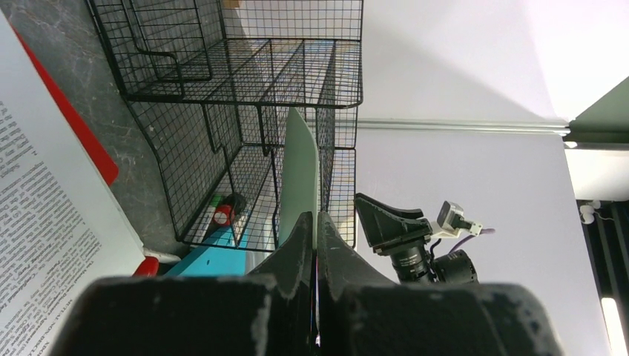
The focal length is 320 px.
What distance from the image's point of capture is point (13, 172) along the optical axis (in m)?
0.19

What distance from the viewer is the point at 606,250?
2.03 meters

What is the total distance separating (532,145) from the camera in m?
1.02

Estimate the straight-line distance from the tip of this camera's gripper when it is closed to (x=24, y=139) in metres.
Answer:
0.18

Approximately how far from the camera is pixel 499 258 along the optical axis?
917 millimetres

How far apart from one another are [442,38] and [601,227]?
216.7 centimetres

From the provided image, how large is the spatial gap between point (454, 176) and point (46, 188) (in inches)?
39.40

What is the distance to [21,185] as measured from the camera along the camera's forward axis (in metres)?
0.19

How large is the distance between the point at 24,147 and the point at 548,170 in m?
1.19

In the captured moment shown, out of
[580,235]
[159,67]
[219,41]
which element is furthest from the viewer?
[580,235]

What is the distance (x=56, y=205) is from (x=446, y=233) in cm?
49.3

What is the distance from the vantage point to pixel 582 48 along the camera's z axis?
0.73 metres

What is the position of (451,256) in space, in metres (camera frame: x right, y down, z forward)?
(0.223, 0.132, 0.540)

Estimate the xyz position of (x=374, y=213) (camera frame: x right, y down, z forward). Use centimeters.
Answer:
(9.0, 5.6, 52.3)

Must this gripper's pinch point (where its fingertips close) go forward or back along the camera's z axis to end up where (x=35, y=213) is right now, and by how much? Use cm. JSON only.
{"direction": "forward", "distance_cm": 5.4}

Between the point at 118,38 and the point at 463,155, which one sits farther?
the point at 463,155

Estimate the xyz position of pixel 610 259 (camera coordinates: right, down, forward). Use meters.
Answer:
(1.842, 0.512, 2.008)

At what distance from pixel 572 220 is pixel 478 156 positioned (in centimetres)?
31.9

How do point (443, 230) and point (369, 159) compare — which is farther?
point (369, 159)

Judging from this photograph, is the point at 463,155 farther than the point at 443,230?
Yes

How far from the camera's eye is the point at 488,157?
3.332ft

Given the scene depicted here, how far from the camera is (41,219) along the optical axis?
0.21 metres

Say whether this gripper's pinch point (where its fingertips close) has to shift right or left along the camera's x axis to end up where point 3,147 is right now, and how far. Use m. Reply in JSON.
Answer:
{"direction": "left", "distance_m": 0.176}

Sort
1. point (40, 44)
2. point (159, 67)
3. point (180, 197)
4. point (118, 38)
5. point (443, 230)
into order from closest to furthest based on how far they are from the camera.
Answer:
point (40, 44) → point (118, 38) → point (159, 67) → point (180, 197) → point (443, 230)

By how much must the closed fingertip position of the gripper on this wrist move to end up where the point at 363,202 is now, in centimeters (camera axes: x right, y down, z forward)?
(7.4, 1.9, 37.6)

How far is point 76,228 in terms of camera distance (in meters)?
0.24

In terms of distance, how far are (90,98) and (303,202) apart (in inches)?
10.23
